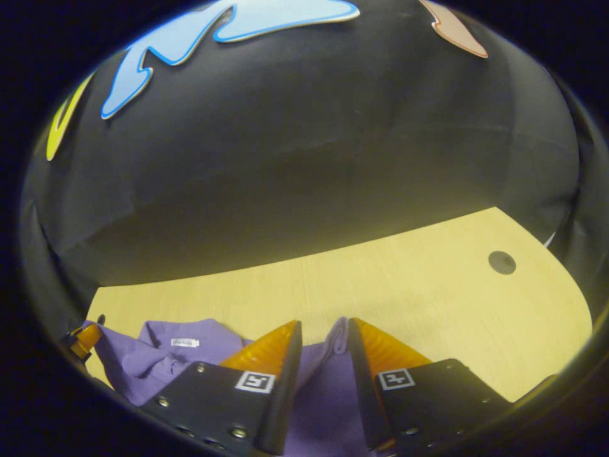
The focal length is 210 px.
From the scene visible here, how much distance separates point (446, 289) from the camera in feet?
0.626

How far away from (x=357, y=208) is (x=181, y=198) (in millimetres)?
231

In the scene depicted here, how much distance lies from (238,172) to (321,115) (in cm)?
11.3

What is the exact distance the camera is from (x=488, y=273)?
18.2 centimetres

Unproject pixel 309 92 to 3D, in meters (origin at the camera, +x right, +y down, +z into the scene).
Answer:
(0.001, -0.152, 0.158)

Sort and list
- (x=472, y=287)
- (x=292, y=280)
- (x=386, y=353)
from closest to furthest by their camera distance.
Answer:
(x=386, y=353) < (x=472, y=287) < (x=292, y=280)

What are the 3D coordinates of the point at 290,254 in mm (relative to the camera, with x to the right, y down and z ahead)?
(-22, 44, 308)

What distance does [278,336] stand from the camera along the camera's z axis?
0.113 metres

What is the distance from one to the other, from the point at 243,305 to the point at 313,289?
0.104 meters

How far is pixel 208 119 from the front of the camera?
0.165 meters

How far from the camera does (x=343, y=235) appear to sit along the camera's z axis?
0.290 m

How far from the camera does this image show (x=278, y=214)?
255mm

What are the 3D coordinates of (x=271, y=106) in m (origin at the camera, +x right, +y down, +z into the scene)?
(-0.036, -0.136, 0.165)

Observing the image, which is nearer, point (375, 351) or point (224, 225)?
point (375, 351)

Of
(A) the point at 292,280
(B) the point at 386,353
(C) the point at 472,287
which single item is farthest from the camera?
(A) the point at 292,280

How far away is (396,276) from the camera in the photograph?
0.768ft

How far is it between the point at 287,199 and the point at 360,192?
9.0 centimetres

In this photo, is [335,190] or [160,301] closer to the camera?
[335,190]

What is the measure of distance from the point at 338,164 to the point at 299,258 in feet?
0.569

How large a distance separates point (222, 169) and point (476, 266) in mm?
353

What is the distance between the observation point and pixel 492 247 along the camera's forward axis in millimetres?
212

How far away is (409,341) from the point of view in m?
0.156
